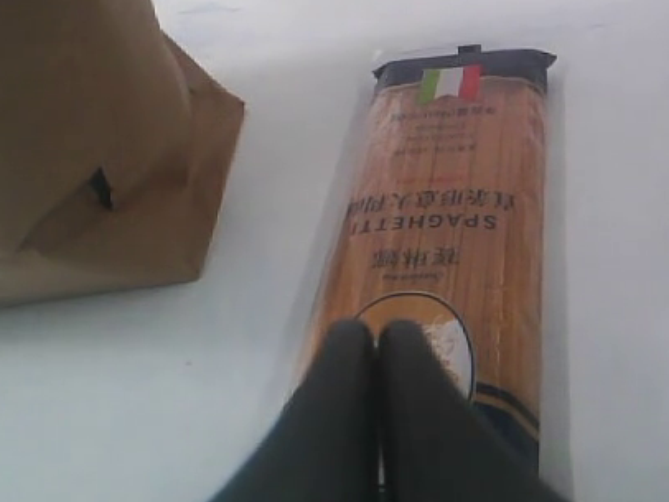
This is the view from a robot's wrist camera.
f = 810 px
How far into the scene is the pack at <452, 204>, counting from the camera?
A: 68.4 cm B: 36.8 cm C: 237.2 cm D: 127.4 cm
B
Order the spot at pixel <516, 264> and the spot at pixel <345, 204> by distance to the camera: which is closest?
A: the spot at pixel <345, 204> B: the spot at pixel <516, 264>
B
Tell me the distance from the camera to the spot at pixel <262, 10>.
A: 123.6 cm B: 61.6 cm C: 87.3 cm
B
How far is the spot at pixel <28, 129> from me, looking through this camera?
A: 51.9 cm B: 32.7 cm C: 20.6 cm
B
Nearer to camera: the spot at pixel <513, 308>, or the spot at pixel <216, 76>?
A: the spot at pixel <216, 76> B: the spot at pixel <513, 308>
B
